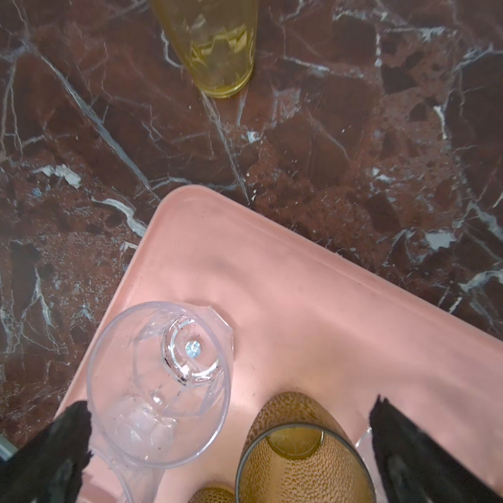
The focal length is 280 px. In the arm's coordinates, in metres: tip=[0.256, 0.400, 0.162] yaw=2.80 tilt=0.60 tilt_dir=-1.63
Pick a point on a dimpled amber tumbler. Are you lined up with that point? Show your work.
Dimpled amber tumbler: at (301, 460)
Spot straight below the gripper: (256, 337)
Error right in the image ~ 0.035 m
Error up in the image ~ -0.086 m
Image right, in the arm's axes = (cos(yaw), sin(yaw)) = (cos(2.80), sin(2.80)) = (-0.942, 0.335)
Image up, in the arm's axes = (-sin(yaw), cos(yaw)) = (-0.335, -0.942)
Move = error right * image right + error up * image up = 0.035 * (-0.942, 0.335) + (-0.086) * (-0.335, -0.942) = (-0.004, 0.093) m
New position = tip + move = (0.256, 0.400) + (-0.004, 0.093) = (0.252, 0.493) m
Distance to move = sqrt((-0.004)**2 + 0.093**2) = 0.093 m
Lined up (within 0.02 m)? 0.093 >= 0.02, so no
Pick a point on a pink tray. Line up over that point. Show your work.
Pink tray: at (334, 336)
Spot straight below the gripper: (256, 337)
Error right in the image ~ 0.064 m
Error up in the image ~ 0.003 m
Image right, in the arm's axes = (cos(yaw), sin(yaw)) = (cos(2.80), sin(2.80)) = (-0.942, 0.335)
Image up, in the arm's axes = (-sin(yaw), cos(yaw)) = (-0.335, -0.942)
Move = error right * image right + error up * image up = 0.064 * (-0.942, 0.335) + 0.003 * (-0.335, -0.942) = (-0.061, 0.019) m
New position = tip + move = (0.256, 0.400) + (-0.061, 0.019) = (0.195, 0.419) m
Distance to move = sqrt((-0.061)**2 + 0.019**2) = 0.064 m
Lined up before moving (within 0.02 m)? 0.064 >= 0.02, so no
